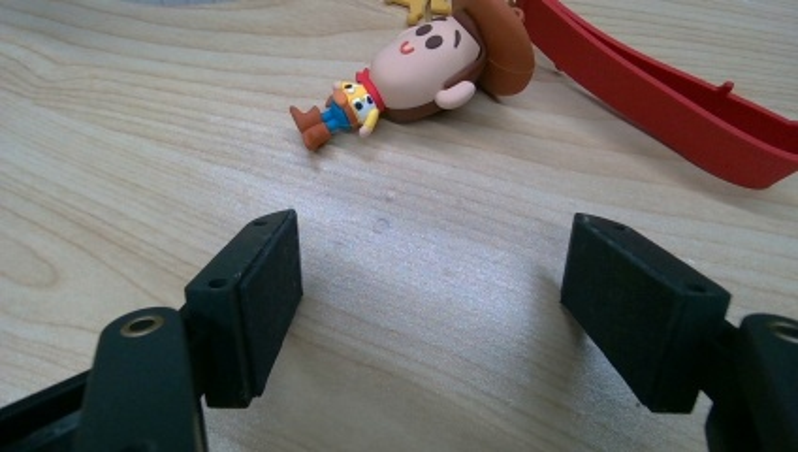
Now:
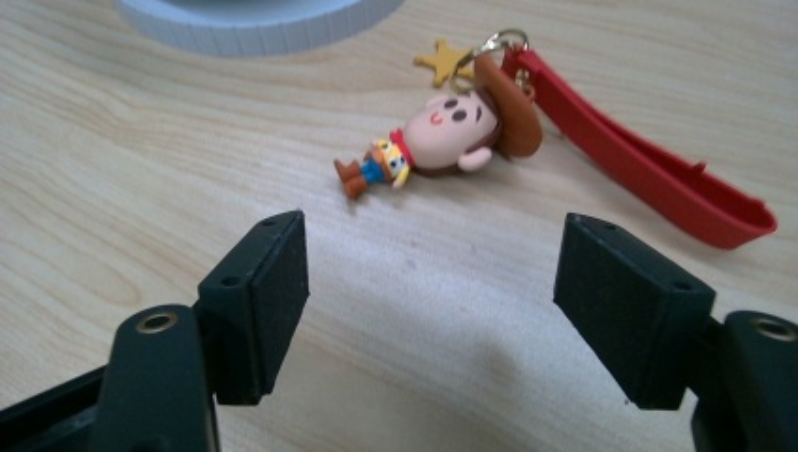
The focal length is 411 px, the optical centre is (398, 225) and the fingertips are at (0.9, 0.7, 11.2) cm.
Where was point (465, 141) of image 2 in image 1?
[442, 74]
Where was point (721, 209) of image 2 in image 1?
[754, 139]
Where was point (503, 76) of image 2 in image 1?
out of view
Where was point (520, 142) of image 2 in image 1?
[508, 75]
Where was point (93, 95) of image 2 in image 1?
[10, 52]
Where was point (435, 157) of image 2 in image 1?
[408, 94]
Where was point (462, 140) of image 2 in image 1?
[438, 72]
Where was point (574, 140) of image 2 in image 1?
[573, 76]
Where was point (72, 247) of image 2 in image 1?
out of view
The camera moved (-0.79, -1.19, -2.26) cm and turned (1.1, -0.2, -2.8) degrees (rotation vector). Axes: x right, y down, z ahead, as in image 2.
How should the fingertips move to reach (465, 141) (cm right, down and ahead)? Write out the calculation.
In image 1: (442, 74)
Lens distortion: small
With the camera's turn undone = (442, 74) rotated by (-1.1, 0.2, 2.8) degrees = (450, 85)
Disparity in y = 85 - 141 = -56 px
Pixels from centre = 85 - 225 = -140 px
Depth = (focal length * move down - pixels from centre * move ahead) / disparity = (411 * (-1.19) - (-140) * (-2.26)) / (-56) = (-489.09 - 316.4) / (-56) = -805.49 / (-56) = 14.4 cm
Right of the camera = (x - centre x) * depth / focal length = (465 - 398) * 14.4 / 411 = 2.3 cm
Down from the camera = (y - centre y) * depth / focal length = (141 - 225) * 14.4 / 411 = -2.9 cm
From the fingertips = (right, down, depth) - fingertips = (2.3, -2.9, 14.4) - (0.9, 0.7, 11.2) = (1.4, -3.6, 3.2) cm
If I closed now, would that point be between the fingertips? no
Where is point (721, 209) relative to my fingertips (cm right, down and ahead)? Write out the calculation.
In image 1: (754, 139)
Lens distortion: small
With the camera's turn undone = (754, 139) rotated by (-1.1, 0.2, 2.8) degrees = (759, 164)
Disparity in y = 164 - 209 = -45 px
Pixels from centre = 164 - 225 = -61 px
Depth = (focal length * move down - pixels from centre * move ahead) / disparity = (411 * (-1.19) - (-61) * (-2.26)) / (-45) = (-489.09 - 137.86) / (-45) = -626.95 / (-45) = 13.9 cm
Right of the camera ~ 11.1 cm
Down from the camera ~ -0.5 cm
From the fingertips = (right, down, depth) - fingertips = (11.1, -0.5, 13.9) - (0.9, 0.7, 11.2) = (10.2, -1.2, 2.7) cm
If I closed now, would that point be between the fingertips? no
